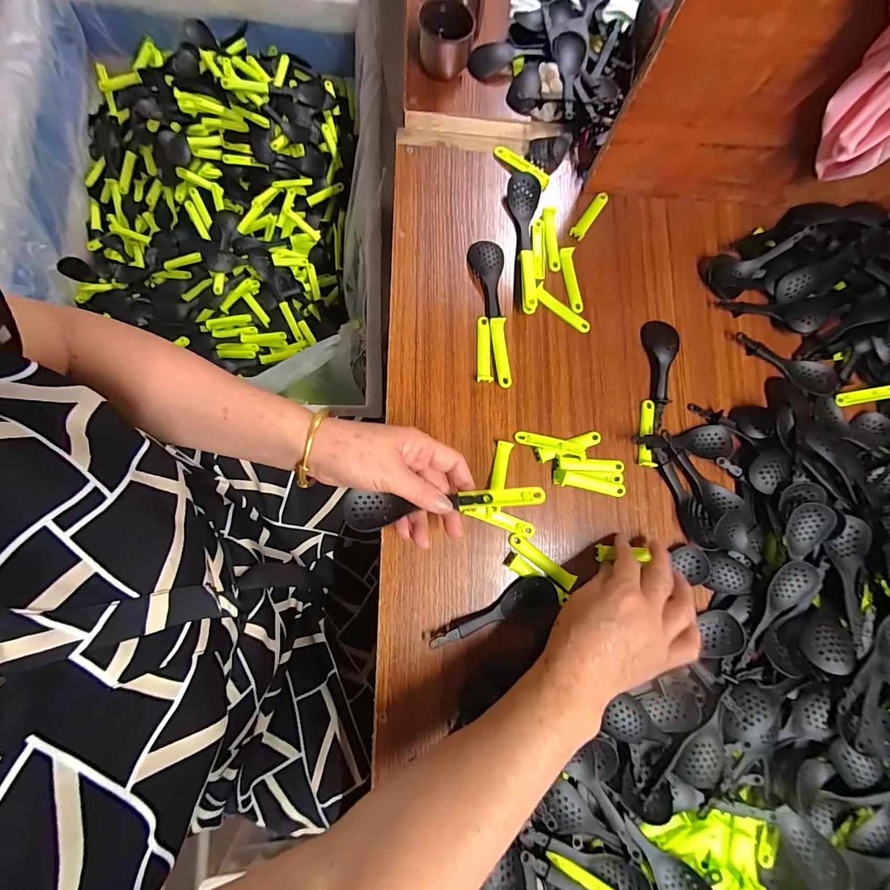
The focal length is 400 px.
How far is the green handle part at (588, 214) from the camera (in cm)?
48.9
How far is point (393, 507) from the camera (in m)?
0.35
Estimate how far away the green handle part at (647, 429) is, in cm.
44.3
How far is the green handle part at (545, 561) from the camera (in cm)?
40.9
